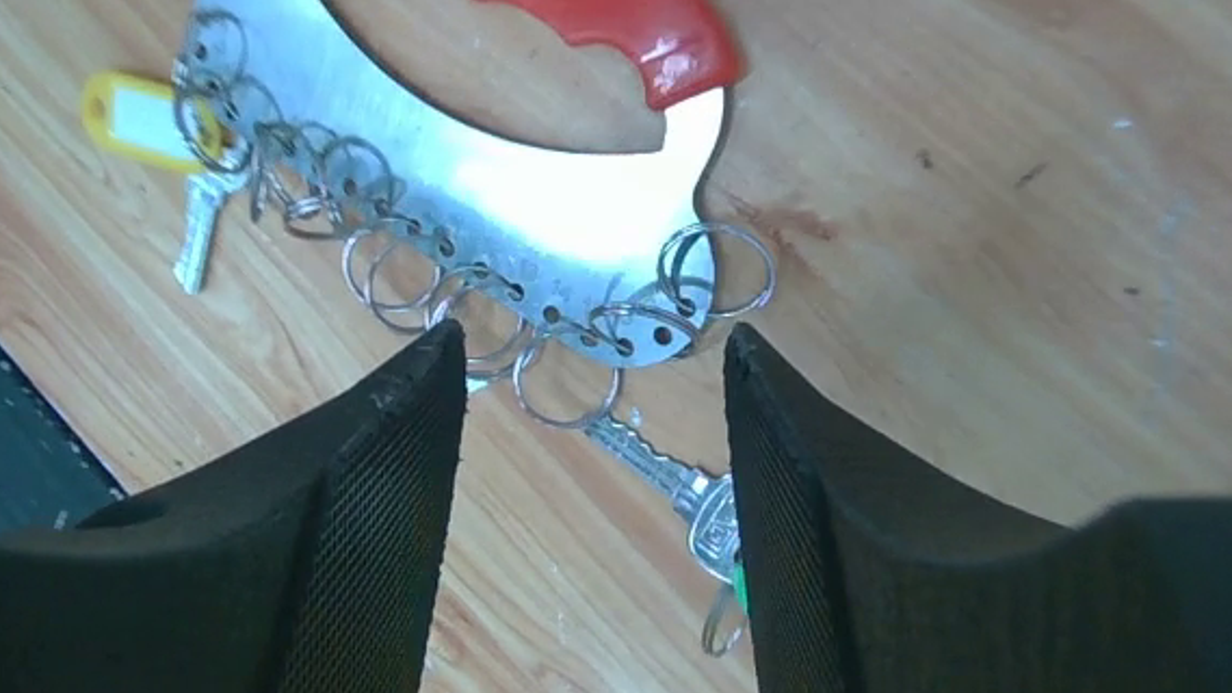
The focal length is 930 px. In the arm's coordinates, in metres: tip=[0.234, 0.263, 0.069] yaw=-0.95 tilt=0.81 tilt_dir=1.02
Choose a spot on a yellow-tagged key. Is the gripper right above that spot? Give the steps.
Yellow-tagged key: pixel (124, 105)
Spot straight below the gripper: (696, 281)
Offset right in the picture: about -0.160 m
Offset up in the picture: about 0.037 m
Picture right, in the arm's axes = (cos(yaw), sin(yaw)) = (cos(-0.95), sin(-0.95)) = (0.582, -0.813)
Picture up, in the arm's axes = (-sin(yaw), cos(yaw)) = (0.813, 0.582)
Move = offset right * picture right + offset up * picture up = -0.160 * (0.582, -0.813) + 0.037 * (0.813, 0.582) = (-0.063, 0.152) m
Target = tip + move = (0.234, 0.263) + (-0.063, 0.152) = (0.171, 0.415) m
Distance to move = sqrt((-0.063)^2 + 0.152^2) = 0.165 m
Lined up (within 0.02 m)? 0.165 >= 0.02, so no
